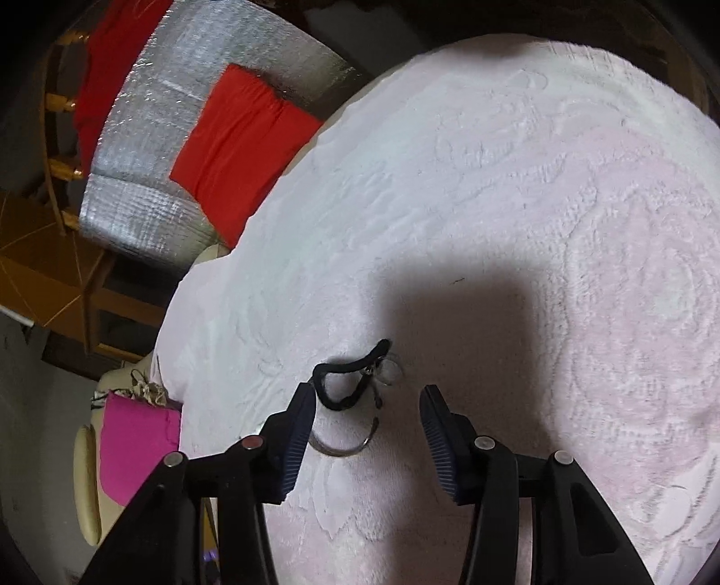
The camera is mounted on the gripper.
how much deeper in the frame is the spot at <419, 155> than the spot at <278, 434>
I need it in cm. Answer in a sentence.
Answer:
Seen from the camera, the spot at <419, 155> lies further off than the spot at <278, 434> by about 10.3 cm.
From where this photo was taken, how far away is the spot at <475, 309>, in cm? Answer in a sentence.
Answer:
Along the camera's viewing axis, the spot at <475, 309> is 12.8 cm out.
Need depth of the spot at <209, 389> from the camera. I need it in cm. Answer in a sentence.
Answer:
From the lens, the spot at <209, 389> is about 38.8 cm away.
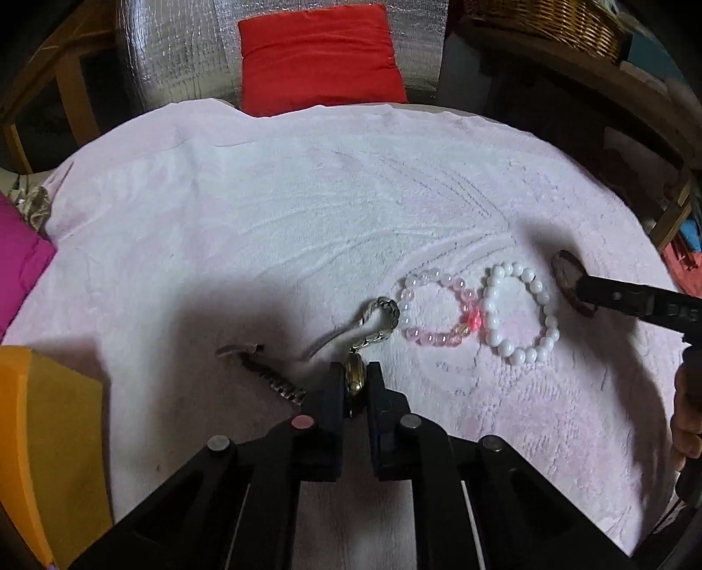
From where this photo was taken, how far away is the spot at <126, 244>, in cm? Answer in a sentence.
Answer:
Along the camera's viewing axis, the spot at <126, 244> is 19.6 cm out.
Need depth of the spot at <343, 190> from the camera. I need it in cm. Answer in a sentence.
Answer:
From the lens, the spot at <343, 190> is about 21.3 cm away.
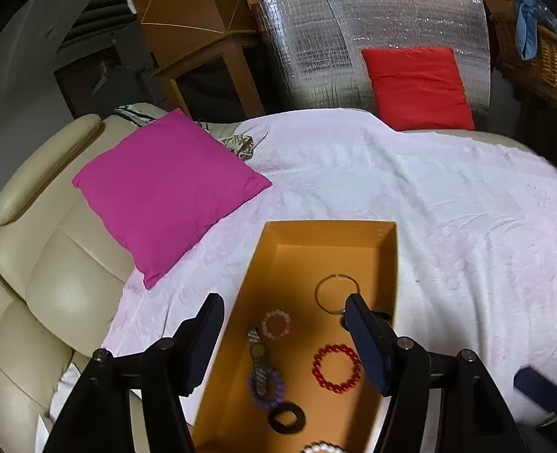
From where this photo was taken, how far away is the spot at <261, 283>, in cm? Answer in a sentence.
Answer:
Along the camera's viewing axis, the spot at <261, 283> is 35.1 cm out.
Need depth of the spot at <104, 218> from the camera. I need it in cm. Answer in a sentence.
Answer:
From the lens, the spot at <104, 218> is about 42.6 cm away.
